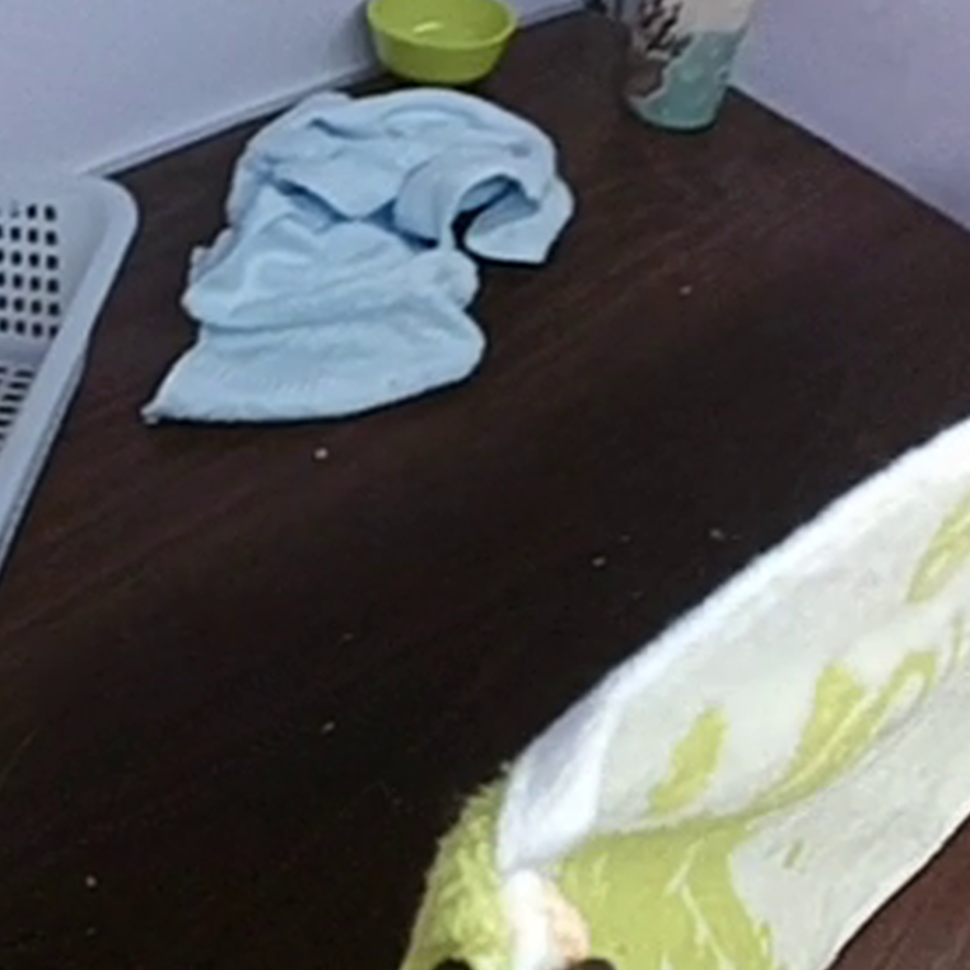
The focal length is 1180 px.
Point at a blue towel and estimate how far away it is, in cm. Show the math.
Pixel: (327, 299)
Edge pixels: (227, 220), (477, 331)
Size in the image = √((477 - 227)² + (331 - 220)²) = 274 px
Real size ≈ 15.4 cm
Distance = focal length · real size / size in the image = 1180 · 15.4 / 274 = 66.3 cm
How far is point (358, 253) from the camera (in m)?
0.652
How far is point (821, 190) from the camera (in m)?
0.837
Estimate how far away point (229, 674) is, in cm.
50.2
